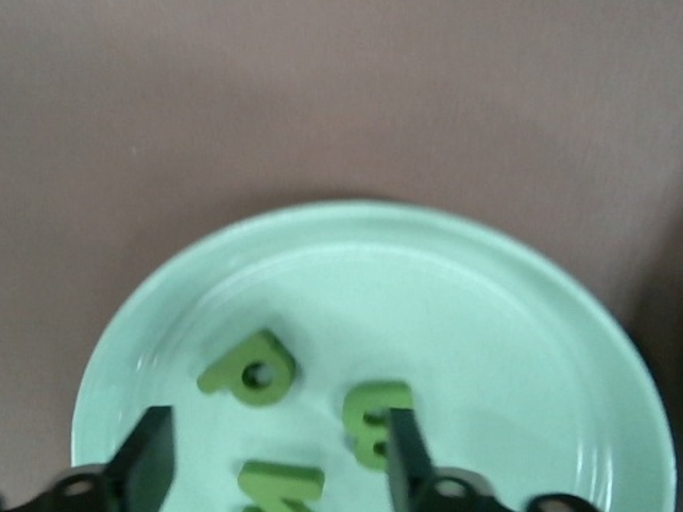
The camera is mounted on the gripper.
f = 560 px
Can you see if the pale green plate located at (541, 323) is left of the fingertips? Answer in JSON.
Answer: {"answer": false}
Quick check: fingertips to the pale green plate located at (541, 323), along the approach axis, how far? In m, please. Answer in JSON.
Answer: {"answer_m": 0.020}
